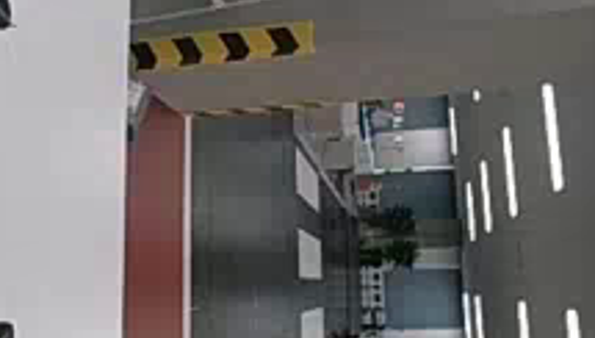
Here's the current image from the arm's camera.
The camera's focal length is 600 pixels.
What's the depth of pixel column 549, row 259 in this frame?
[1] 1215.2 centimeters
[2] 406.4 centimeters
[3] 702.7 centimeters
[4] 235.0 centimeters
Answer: [3] 702.7 centimeters
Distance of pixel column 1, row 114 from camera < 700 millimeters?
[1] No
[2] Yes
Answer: [2] Yes
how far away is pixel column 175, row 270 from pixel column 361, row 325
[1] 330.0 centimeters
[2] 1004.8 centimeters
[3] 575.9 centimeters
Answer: [2] 1004.8 centimeters
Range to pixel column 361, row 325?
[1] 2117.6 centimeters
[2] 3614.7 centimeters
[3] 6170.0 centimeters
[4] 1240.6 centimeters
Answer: [4] 1240.6 centimeters
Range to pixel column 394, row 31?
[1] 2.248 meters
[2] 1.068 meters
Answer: [1] 2.248 meters
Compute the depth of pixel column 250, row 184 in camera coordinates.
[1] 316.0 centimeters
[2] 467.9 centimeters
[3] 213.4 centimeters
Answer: [2] 467.9 centimeters
